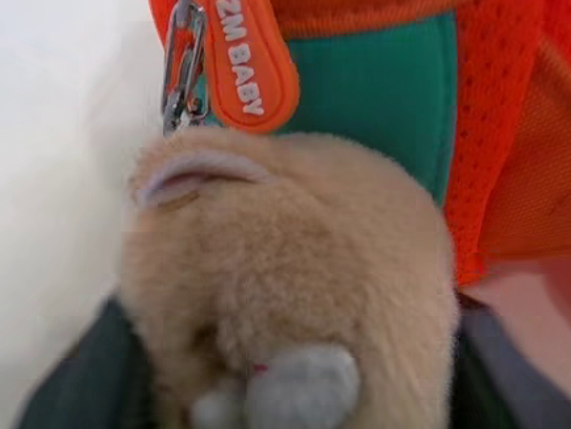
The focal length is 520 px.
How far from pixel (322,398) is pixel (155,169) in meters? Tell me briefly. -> Close to 0.039 m.
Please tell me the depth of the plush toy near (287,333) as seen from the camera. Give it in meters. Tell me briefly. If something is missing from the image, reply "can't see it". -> Its depth is about 0.067 m.
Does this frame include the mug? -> No.
